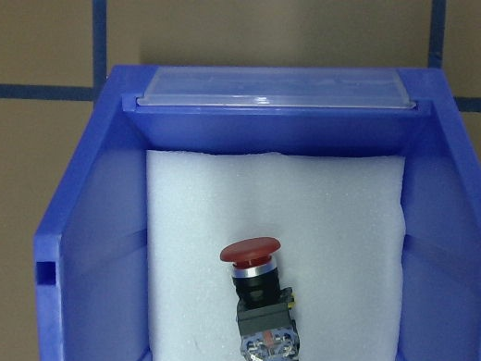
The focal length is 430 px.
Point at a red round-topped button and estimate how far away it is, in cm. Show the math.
Pixel: (248, 254)
Endpoints: (221, 259), (279, 246)
Size in pixels = √((279 − 221)² + (259 − 246)²) = 59 px
Real size ≈ 3.7 cm
Depth = focal length × real size ÷ size in pixels = 430 × 3.7 ÷ 59 = 27.0 cm
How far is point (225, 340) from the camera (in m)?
0.29
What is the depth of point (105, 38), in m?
0.29
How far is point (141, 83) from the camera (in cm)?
25.3
